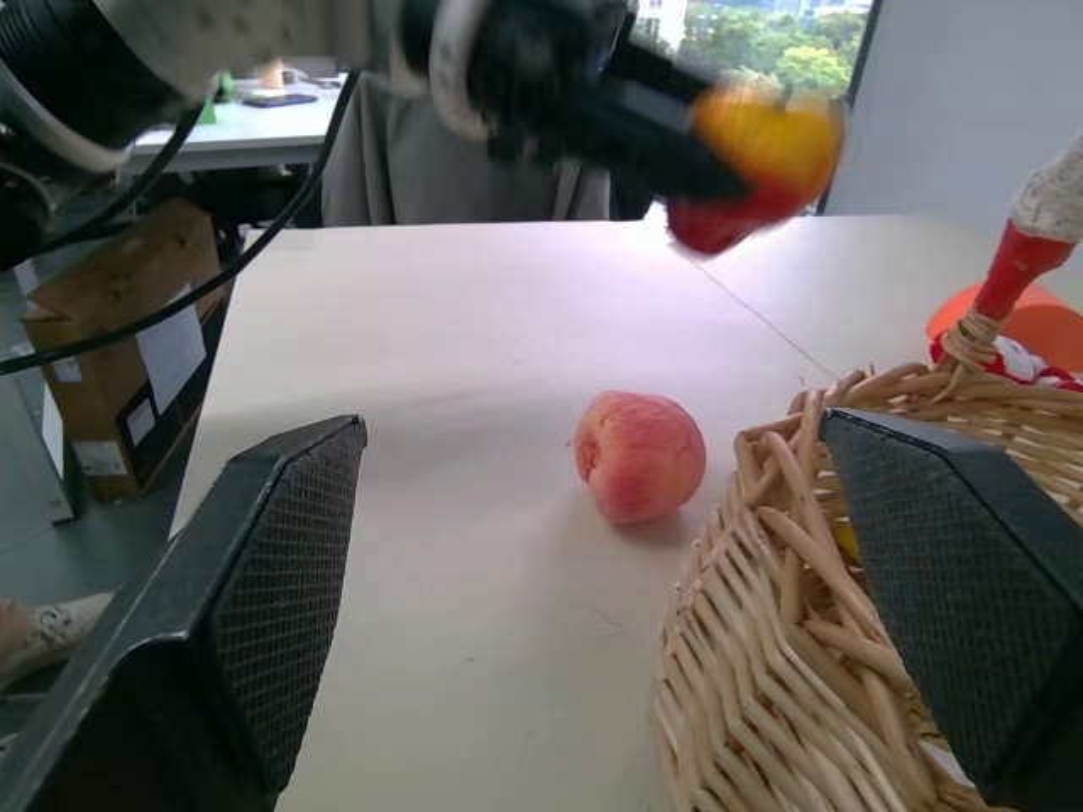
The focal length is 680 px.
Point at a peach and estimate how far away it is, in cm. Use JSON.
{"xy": [642, 454], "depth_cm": 28.2}
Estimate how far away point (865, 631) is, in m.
0.128
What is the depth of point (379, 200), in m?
1.076
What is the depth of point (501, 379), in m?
0.409
